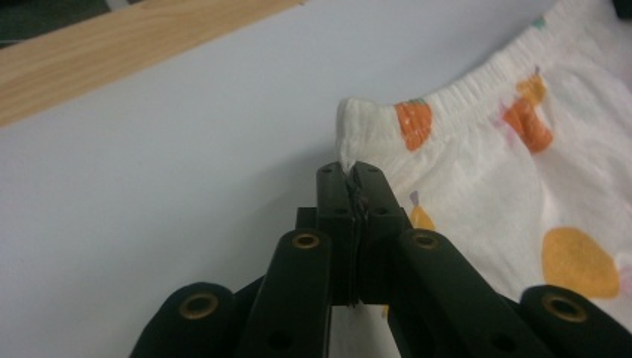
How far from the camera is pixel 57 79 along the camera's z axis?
7.74 inches

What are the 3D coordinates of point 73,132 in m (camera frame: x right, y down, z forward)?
(-0.119, -0.023, 0.157)

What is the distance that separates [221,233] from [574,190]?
0.153 metres

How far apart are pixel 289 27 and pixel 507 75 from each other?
12.8 centimetres

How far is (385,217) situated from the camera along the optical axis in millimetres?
78

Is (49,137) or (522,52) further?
(522,52)

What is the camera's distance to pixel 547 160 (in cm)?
15.3

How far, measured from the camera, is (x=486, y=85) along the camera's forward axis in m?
0.170

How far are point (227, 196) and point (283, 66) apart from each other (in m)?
0.084

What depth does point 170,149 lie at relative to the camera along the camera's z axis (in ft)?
0.501

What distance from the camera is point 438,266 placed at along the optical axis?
6.5cm

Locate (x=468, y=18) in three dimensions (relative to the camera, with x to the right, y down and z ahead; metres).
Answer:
(0.098, -0.103, 0.206)

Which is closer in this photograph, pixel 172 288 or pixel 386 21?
pixel 172 288

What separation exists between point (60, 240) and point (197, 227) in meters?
0.055

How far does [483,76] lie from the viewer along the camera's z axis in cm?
17.2

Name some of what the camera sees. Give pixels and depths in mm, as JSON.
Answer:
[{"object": "white cloth", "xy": [477, 172], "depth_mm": 142}]

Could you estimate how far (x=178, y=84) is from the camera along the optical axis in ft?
0.569

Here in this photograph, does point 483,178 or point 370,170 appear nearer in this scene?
point 370,170
